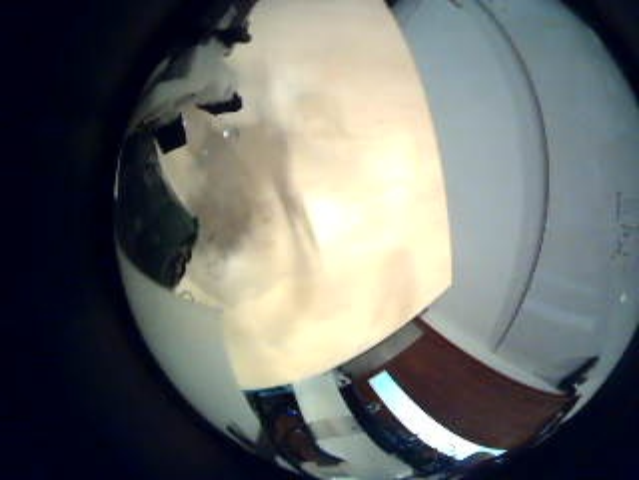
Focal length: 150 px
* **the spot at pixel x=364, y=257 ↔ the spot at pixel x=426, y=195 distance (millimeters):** 127
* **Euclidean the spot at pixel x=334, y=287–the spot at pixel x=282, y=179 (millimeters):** 129
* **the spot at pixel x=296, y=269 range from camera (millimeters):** 135
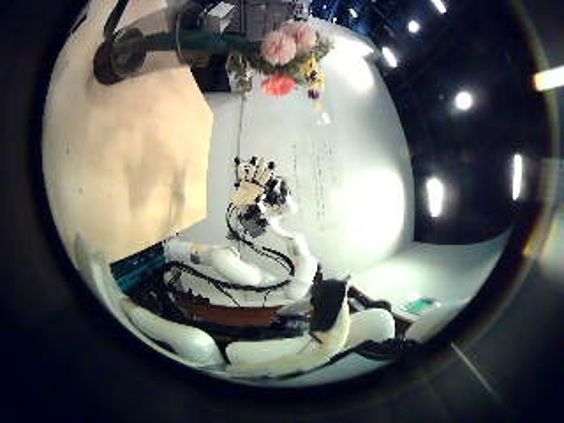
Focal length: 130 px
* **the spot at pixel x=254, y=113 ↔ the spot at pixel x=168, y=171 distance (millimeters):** 1239
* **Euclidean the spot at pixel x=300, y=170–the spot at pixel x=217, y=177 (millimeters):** 884
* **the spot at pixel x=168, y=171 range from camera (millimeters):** 415
